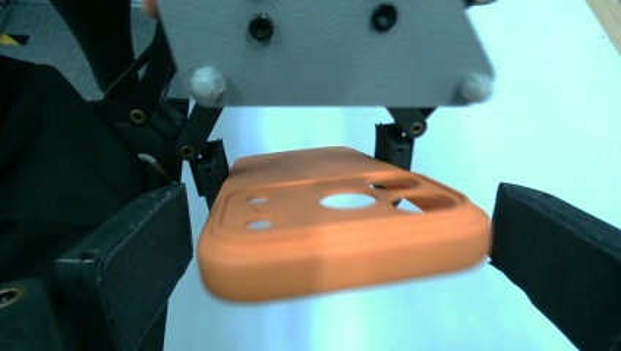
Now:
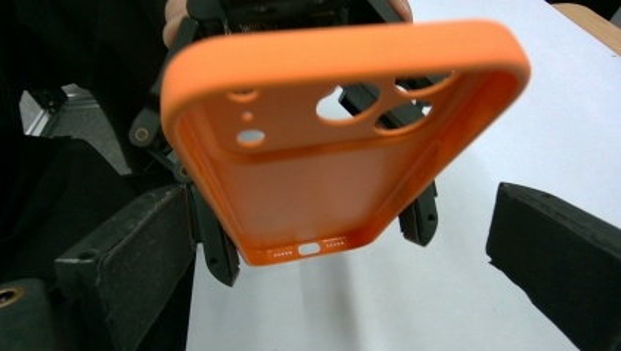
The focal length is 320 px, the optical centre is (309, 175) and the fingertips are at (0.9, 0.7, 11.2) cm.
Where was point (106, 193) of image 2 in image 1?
[81, 135]
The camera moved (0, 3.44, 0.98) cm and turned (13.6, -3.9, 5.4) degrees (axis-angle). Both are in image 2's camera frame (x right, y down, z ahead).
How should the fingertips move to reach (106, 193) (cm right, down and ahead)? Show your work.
In image 1: (81, 135)
Lens distortion: small
With the camera's turn undone = (81, 135) rotated by (-13.6, 3.9, -5.4) degrees = (112, 231)
Parallax in y = 231 - 193 = 38 px
Pixels from centre = 231 - 175 = 56 px
Depth = (focal length * move down - pixels from centre * move ahead) / parallax = (320 * 3.44 - 56 * 0.98) / 38 = (1100.8 - 54.88) / 38 = 1045.92 / 38 = 27.5 cm
Right of the camera ≈ -17.7 cm
Down from the camera ≈ 1.6 cm
From the fingertips = (right, down, depth) - fingertips = (-17.7, 1.6, 27.5) - (0.9, 0.7, 11.2) = (-18.6, 0.9, 16.3) cm
Between the fingers? no
